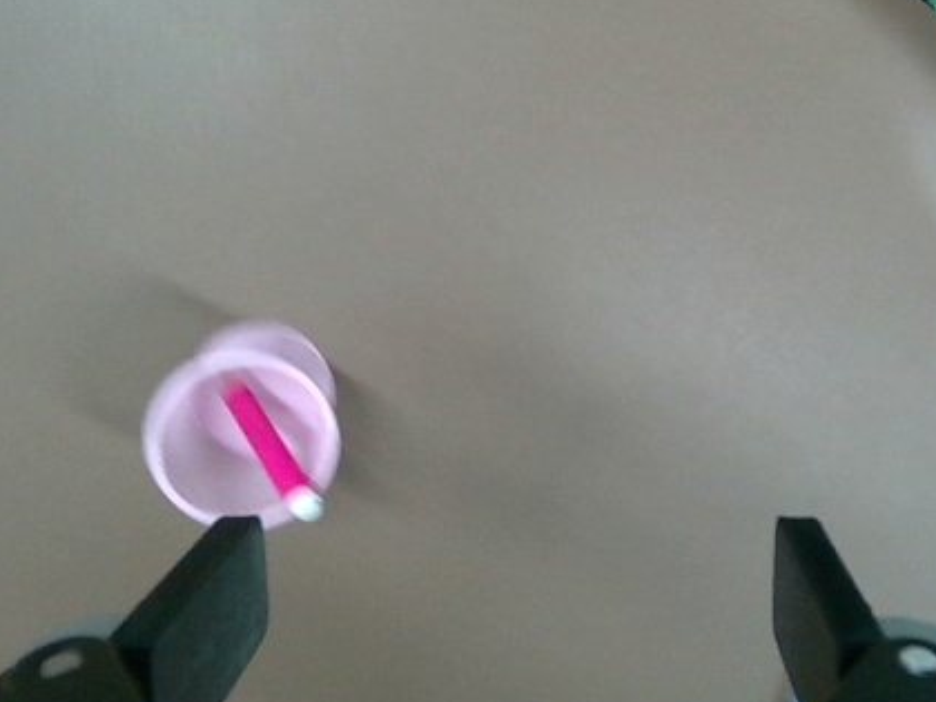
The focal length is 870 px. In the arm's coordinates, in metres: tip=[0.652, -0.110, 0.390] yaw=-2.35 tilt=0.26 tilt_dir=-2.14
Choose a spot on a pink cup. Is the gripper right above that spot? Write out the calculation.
Pink cup: pixel (186, 455)
Going straight down, the gripper lands at: (403, 326)
Offset right in the image ≈ -0.119 m
Offset up in the image ≈ -0.057 m
Image right, in the arm's axes = (cos(yaw), sin(yaw)) = (cos(-2.35), sin(-2.35)) = (-0.703, -0.711)
Image up, in the arm's axes = (-sin(yaw), cos(yaw)) = (0.711, -0.703)
Move = offset right * image right + offset up * image up = -0.119 * (-0.703, -0.711) + (-0.057) * (0.711, -0.703) = (0.043, 0.125) m
New position = tip + move = (0.652, -0.110) + (0.043, 0.125) = (0.695, 0.015) m
Length of the move = sqrt(0.043^2 + 0.125^2) = 0.132 m
Lined up (within 0.02 m)? 0.132 >= 0.02, so no
